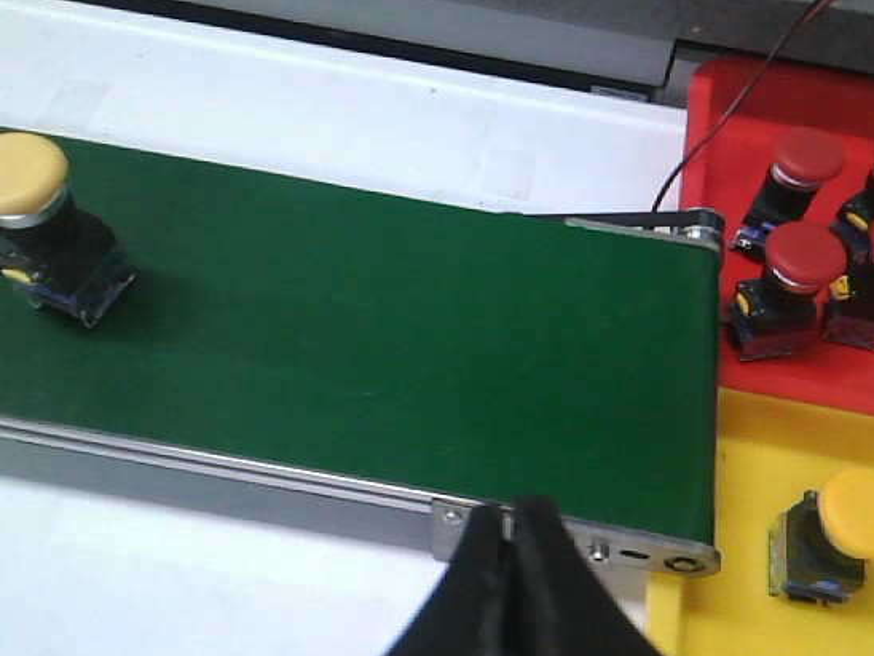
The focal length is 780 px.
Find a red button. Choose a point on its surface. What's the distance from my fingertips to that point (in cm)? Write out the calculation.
Where the fingertips would meet: at (525, 564), depth ≈ 11.7 cm
Red button: at (806, 152), depth ≈ 40.7 cm
Forward = object depth − fingertip depth = 40.7 − 11.7 = 29.0 cm
Right of the fingertips ≈ 15.2 cm
Down from the fingertips ≈ -13.3 cm
Distance = √(forward² + right² + down²) = √(29.0² + 15.2² + (-13.3)²) = 35.3 cm
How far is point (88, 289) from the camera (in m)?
0.322
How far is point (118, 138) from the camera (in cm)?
48.5
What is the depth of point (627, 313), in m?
0.354
